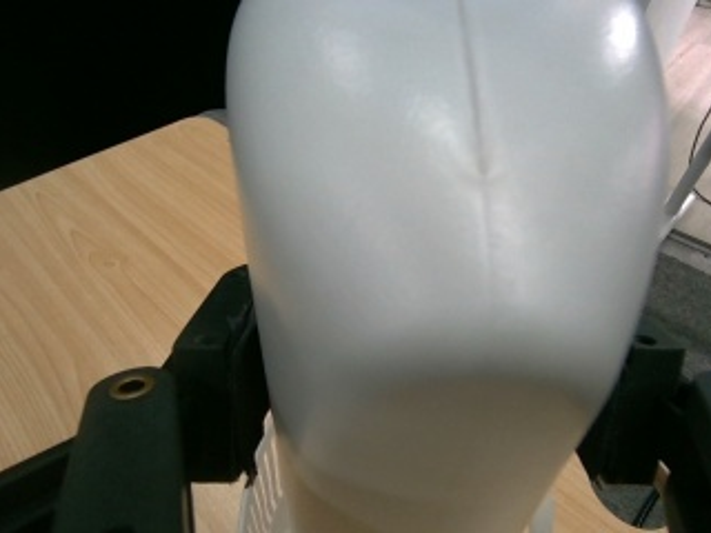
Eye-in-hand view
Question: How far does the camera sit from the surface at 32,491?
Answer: 6.6 cm

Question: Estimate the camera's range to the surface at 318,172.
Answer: 5.5 cm

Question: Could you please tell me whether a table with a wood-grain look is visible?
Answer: Yes, a table with a light wood-grain surface is visible.

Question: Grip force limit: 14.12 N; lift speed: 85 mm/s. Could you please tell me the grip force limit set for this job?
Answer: 14.12 N

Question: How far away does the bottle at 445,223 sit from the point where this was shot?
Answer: 5.3 cm

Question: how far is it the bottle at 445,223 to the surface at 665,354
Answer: 4.6 cm

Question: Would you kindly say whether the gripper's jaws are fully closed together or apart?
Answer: They are apart.

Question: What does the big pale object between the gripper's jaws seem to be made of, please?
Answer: It seems to be made of smooth, slightly translucent plastic.

